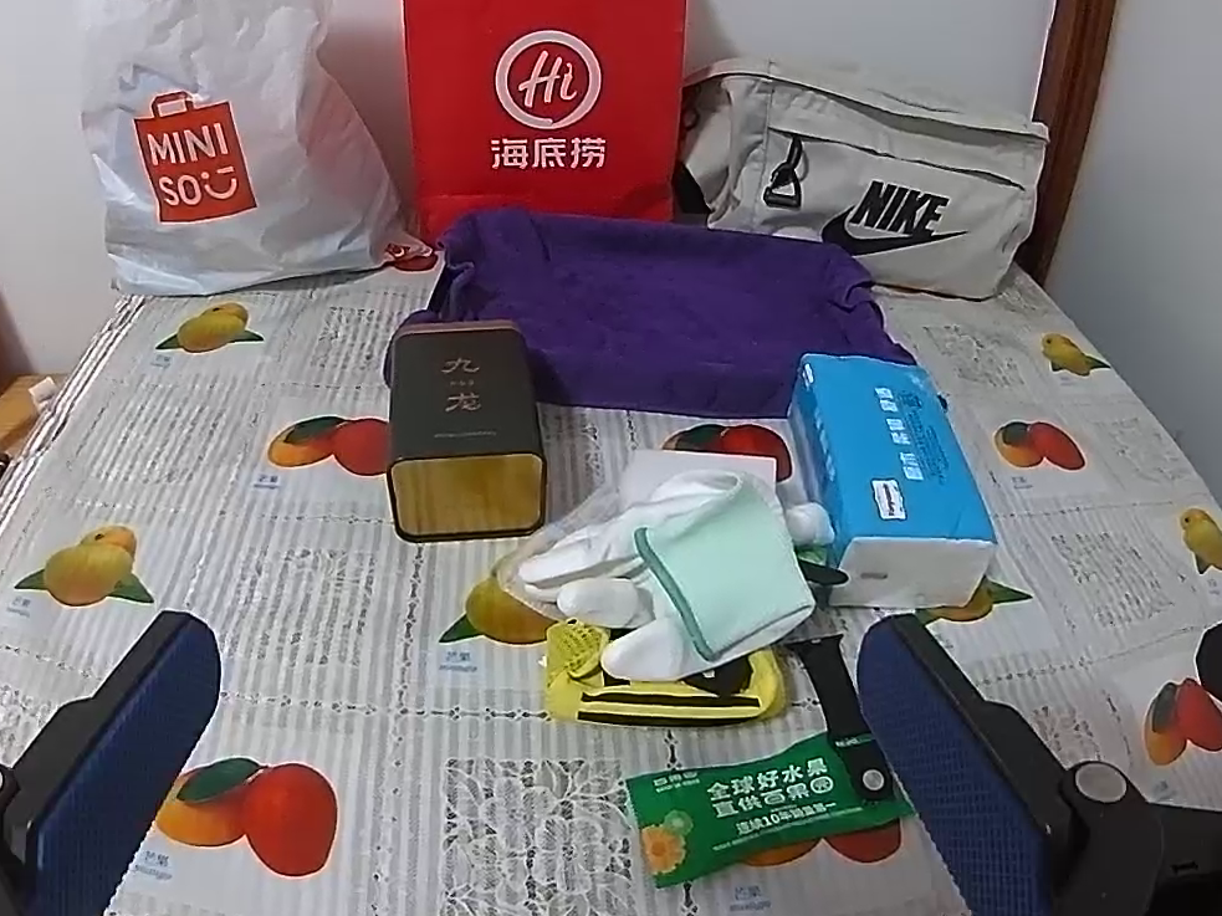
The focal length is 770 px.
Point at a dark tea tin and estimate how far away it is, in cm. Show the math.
Position in the image: (464, 434)
Edge pixels: (387, 430), (541, 430)
Span in pixels = 541 - 387 = 154 px
Physical span ≈ 7.9 cm
Distance = focal length × physical span / span in pixels = 770 × 7.9 / 154 = 39.5 cm
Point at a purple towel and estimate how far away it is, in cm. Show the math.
Position in the image: (654, 310)
Edge pixels: (432, 298), (891, 338)
Span in pixels = √((891 - 432)² + (338 - 298)²) = 461 px
Physical span ≈ 34.5 cm
Distance = focal length × physical span / span in pixels = 770 × 34.5 / 461 = 57.6 cm
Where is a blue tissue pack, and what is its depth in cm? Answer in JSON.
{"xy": [890, 471], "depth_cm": 37.5}
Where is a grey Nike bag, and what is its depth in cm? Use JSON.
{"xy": [878, 185], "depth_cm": 59.9}
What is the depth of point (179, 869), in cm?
25.3
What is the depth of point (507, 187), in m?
0.643
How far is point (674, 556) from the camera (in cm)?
32.8
